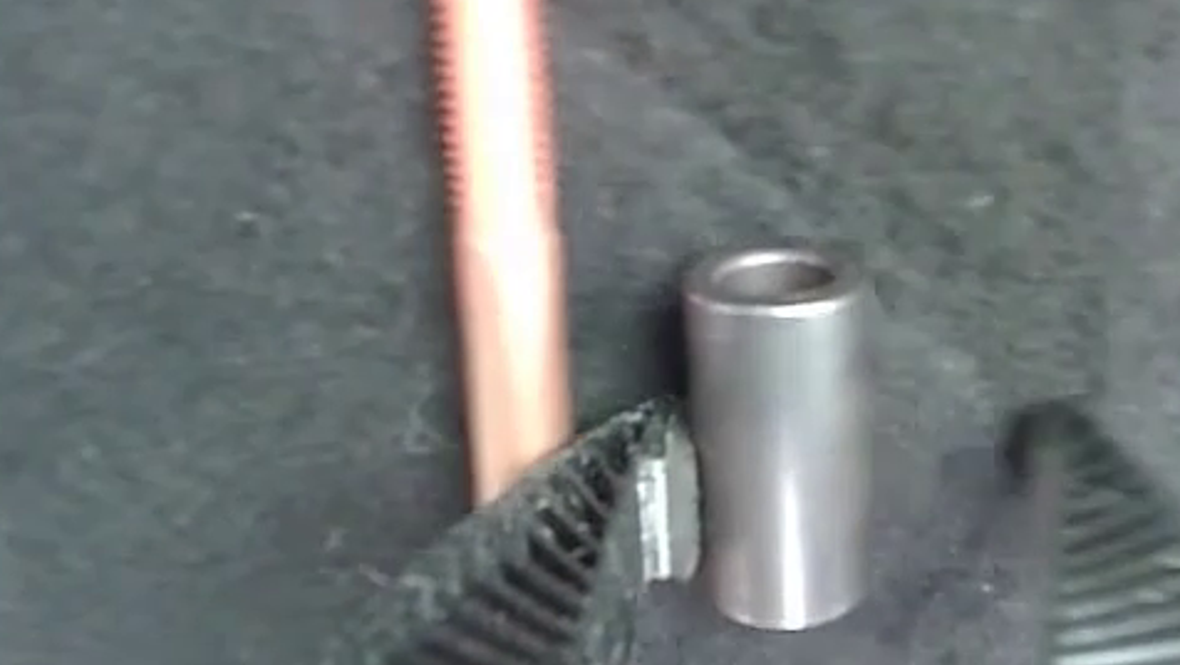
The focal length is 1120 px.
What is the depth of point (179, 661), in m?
0.140
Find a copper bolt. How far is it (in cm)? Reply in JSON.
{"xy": [501, 321], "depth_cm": 12.1}
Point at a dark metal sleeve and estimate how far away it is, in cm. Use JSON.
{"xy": [779, 432], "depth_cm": 11.3}
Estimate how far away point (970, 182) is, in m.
0.122
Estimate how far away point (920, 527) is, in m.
0.135
